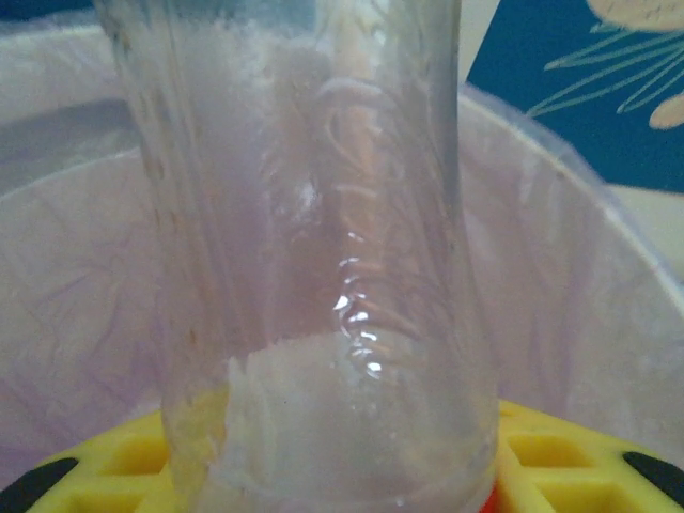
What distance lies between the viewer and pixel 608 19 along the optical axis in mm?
295

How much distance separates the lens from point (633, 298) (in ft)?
0.464

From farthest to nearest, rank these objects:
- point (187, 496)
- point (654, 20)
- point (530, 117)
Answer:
point (530, 117) > point (654, 20) > point (187, 496)

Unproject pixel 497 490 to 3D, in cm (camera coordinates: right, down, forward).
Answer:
(2.1, 3.1, 5.6)

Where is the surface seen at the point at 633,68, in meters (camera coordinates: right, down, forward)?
(0.227, -0.146, 0.324)

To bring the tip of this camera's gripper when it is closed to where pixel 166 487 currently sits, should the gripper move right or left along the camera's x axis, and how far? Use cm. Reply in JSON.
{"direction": "left", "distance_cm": 2.6}

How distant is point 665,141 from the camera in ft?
1.249

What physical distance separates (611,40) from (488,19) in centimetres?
9.6

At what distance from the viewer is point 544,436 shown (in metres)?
0.066

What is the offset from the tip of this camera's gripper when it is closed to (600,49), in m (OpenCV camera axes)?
(0.192, -0.190, 0.219)

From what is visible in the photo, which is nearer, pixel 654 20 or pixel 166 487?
pixel 166 487

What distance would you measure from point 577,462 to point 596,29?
1.121ft

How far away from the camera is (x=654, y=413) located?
0.141 metres

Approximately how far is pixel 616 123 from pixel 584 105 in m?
0.041

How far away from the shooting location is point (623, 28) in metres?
0.300

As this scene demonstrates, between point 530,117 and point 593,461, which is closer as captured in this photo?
point 593,461

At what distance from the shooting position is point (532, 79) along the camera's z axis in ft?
1.094

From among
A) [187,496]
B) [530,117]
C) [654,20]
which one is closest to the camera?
[187,496]

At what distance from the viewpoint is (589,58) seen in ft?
1.044

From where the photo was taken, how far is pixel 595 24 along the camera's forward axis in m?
0.298

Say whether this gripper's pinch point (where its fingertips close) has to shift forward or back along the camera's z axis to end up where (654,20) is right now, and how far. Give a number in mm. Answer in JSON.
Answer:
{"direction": "forward", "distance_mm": 202}

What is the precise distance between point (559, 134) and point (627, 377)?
0.950ft

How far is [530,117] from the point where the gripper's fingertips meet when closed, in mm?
349

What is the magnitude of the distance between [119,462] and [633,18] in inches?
15.28

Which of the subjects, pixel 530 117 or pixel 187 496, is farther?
pixel 530 117

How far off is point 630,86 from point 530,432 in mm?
376

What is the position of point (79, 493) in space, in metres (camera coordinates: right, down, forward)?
(-0.034, 0.031, 0.054)
